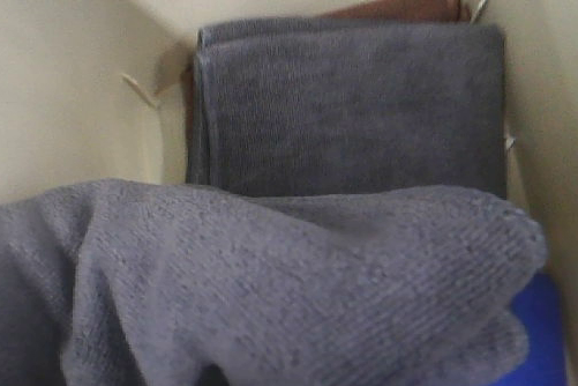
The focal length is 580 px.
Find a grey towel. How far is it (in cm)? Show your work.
Pixel: (323, 106)
Opposite edges: (195, 107), (501, 107)
Span in pixels = 501 - 195 = 306 px
Physical span ~ 16.1 cm
Depth = focal length * physical span / span in pixels = 580 * 16.1 / 306 = 30.5 cm
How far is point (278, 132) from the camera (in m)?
0.312
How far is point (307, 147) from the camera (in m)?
0.308
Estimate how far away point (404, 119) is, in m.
0.298
